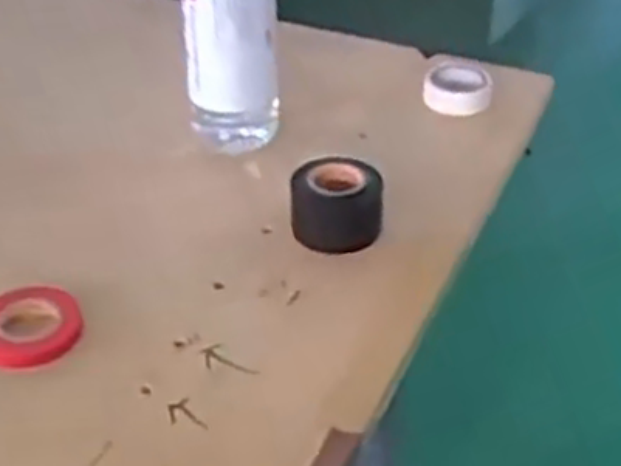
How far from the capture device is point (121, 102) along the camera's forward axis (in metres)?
0.826

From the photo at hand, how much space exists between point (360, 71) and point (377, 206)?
0.245 m

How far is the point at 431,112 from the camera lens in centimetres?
83.5

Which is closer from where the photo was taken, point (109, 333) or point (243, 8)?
point (109, 333)

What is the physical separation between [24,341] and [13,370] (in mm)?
19

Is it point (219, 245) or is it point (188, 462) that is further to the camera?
point (219, 245)

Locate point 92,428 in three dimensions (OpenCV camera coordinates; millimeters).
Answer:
(-114, 102, 540)

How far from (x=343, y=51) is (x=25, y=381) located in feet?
1.471

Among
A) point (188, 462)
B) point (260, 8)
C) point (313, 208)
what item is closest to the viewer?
point (188, 462)

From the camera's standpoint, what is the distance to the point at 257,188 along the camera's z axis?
2.360 feet

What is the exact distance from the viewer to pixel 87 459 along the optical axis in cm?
52.5

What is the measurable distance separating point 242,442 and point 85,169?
33.1 cm

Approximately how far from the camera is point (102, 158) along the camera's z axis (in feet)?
2.637

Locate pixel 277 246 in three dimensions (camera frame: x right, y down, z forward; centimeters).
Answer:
(-2.1, 0.9, 67.6)

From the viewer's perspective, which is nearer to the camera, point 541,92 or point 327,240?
point 327,240

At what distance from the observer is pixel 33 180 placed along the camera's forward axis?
0.777 m

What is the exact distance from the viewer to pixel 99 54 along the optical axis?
2.934ft

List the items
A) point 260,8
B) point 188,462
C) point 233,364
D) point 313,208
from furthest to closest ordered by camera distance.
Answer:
1. point 260,8
2. point 313,208
3. point 233,364
4. point 188,462

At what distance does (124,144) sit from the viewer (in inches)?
32.11

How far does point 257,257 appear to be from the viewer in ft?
2.185

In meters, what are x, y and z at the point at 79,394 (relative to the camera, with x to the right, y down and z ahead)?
(-0.124, 0.087, 0.558)

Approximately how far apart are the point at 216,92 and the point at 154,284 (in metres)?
0.171

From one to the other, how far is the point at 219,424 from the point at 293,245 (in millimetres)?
170
